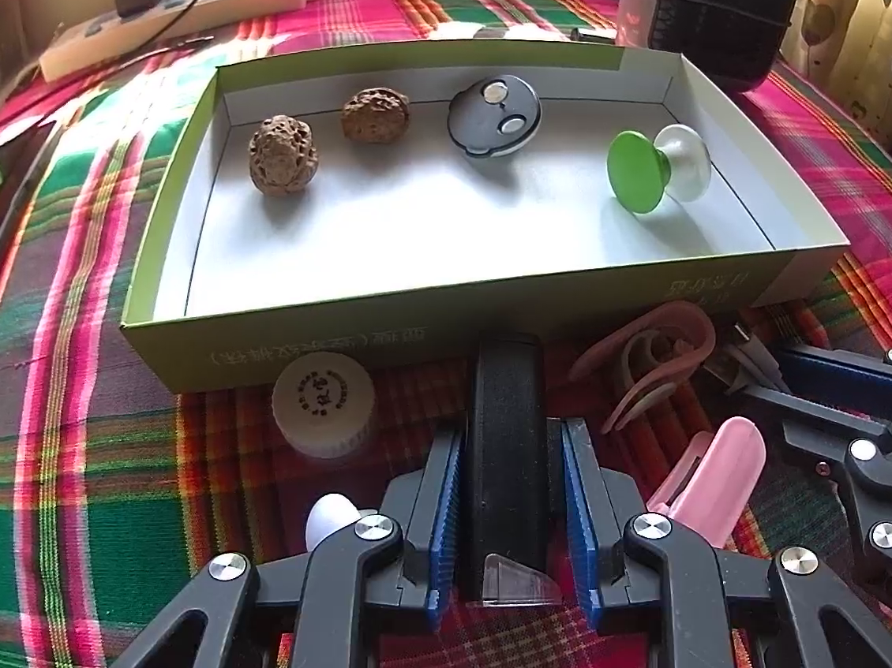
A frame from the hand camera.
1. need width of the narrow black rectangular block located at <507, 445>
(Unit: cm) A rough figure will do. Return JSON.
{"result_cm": 2}
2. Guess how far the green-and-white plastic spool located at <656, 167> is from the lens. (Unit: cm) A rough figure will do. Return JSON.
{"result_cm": 17}
